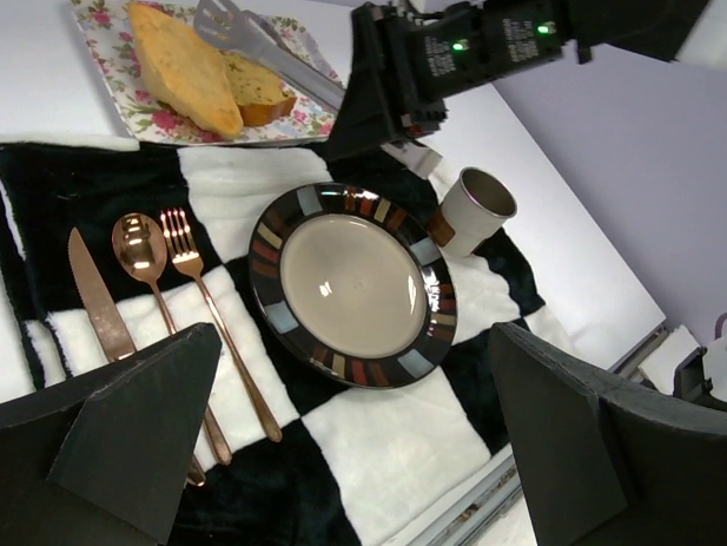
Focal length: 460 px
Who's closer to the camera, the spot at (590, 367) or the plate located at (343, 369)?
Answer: spot at (590, 367)
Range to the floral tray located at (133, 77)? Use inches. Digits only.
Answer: 18.8
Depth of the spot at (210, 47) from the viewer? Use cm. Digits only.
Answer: 47.0
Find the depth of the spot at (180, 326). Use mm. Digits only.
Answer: 356
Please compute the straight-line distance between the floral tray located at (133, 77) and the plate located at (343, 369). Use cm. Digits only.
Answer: 36.9
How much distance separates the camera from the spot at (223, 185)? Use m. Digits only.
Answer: 0.437
